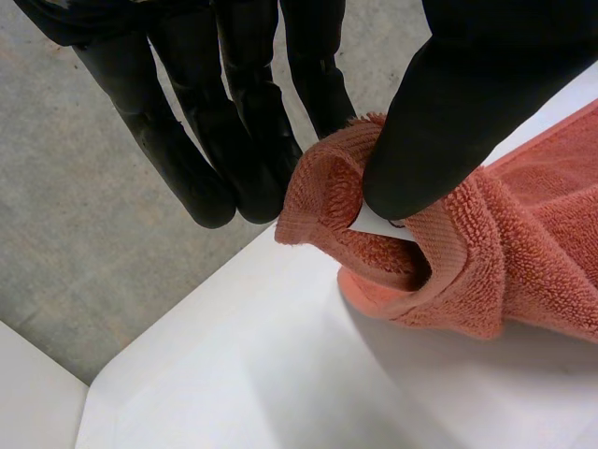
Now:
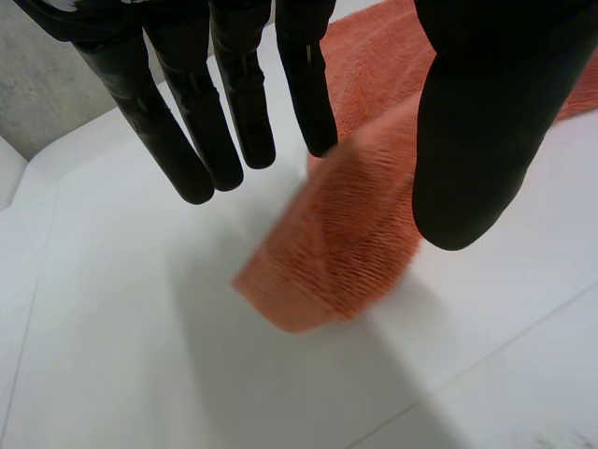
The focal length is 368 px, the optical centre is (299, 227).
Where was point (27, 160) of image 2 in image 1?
[88, 385]
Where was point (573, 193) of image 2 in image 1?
[484, 432]
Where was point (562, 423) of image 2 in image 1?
out of view
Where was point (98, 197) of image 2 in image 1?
[147, 434]
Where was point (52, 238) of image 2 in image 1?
out of view
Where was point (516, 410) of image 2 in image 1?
out of view
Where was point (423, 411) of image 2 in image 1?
out of view
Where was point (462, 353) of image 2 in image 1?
out of view
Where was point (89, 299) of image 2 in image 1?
out of view
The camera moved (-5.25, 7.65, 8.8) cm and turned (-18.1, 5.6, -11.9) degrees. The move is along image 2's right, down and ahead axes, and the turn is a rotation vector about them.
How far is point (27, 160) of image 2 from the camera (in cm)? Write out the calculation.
In image 1: (88, 385)
Lens distortion: small
With the camera's turn undone = (88, 385) rotated by (18.1, -5.6, 11.9) degrees = (36, 217)
Parallax in y = 217 - 160 = 57 px
Pixels from centre = 217 - 227 = -10 px
Depth = (focal length * move down - pixels from centre * move ahead) / parallax = (368 * 7.65 - (-10) * 8.8) / 57 = (2815.2 - (-88)) / 57 = 2903.2 / 57 = 50.9 cm
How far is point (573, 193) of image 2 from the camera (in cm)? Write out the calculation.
In image 1: (484, 432)
Lens distortion: small
With the camera's turn undone = (484, 432) rotated by (18.1, -5.6, 11.9) degrees = (395, 319)
Parallax in x = 395 - 573 = -178 px
Pixels from centre = 395 - 299 = 96 px
Depth = (focal length * move right - pixels from centre * move ahead) / parallax = (368 * (-5.25) - 96 * 8.8) / (-178) = (-1932 - 844.8) / (-178) = -2776.8 / (-178) = 15.6 cm
